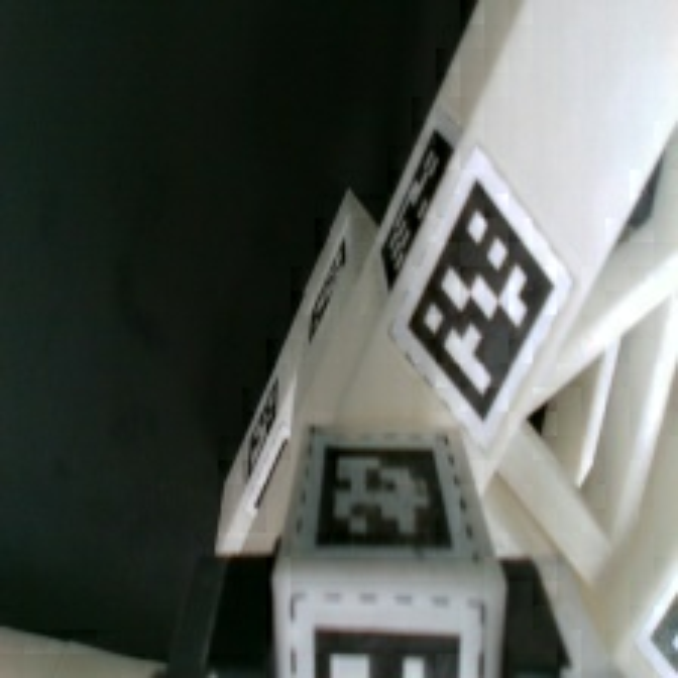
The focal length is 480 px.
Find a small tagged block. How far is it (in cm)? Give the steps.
Pixel: (385, 567)
Opposite edges: (279, 553), (491, 553)
Size in pixels = 491 - 279 = 212 px
Actual size ≈ 3.0 cm
Depth = focal length · actual size / size in pixels = 480 · 3.0 / 212 = 6.8 cm
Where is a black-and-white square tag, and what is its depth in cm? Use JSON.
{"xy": [473, 316], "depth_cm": 9.4}
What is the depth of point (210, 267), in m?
0.190
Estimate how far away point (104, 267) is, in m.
0.190
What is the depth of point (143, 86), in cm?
17.7
